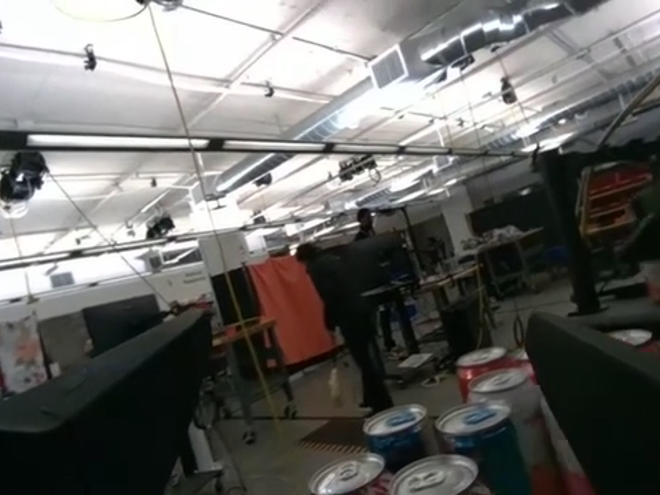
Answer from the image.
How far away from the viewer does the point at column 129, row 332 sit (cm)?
299.7cm
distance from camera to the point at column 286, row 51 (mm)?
3499mm
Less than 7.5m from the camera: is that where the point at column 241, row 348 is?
Yes
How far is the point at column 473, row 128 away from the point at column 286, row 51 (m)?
2.650m
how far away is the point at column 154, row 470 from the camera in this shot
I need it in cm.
7.8cm
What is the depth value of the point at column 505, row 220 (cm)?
511.1cm
